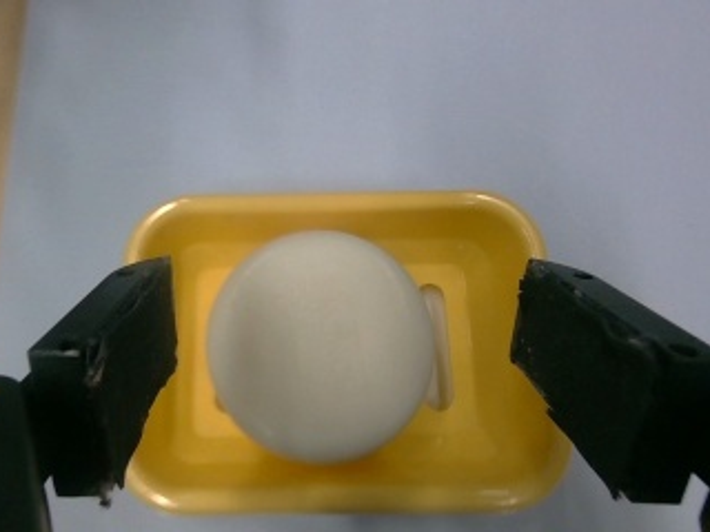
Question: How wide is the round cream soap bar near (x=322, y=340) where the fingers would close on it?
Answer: About 6.1 cm.

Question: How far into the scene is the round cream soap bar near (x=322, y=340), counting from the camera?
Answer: Its depth is about 12.8 cm.

